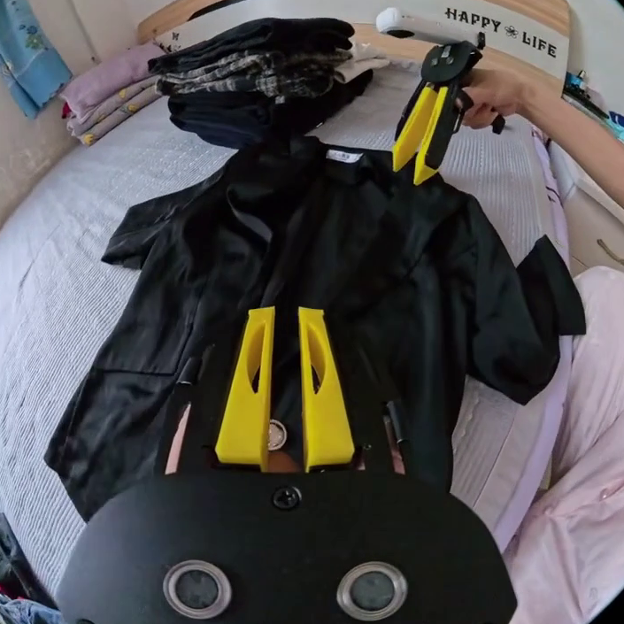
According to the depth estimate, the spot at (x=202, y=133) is 475 millimetres from the camera.
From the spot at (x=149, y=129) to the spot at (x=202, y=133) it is 439 millimetres.
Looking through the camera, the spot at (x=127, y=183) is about 479 millimetres away.
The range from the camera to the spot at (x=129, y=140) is 639 millimetres.
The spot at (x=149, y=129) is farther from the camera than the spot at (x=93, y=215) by 196 millimetres.
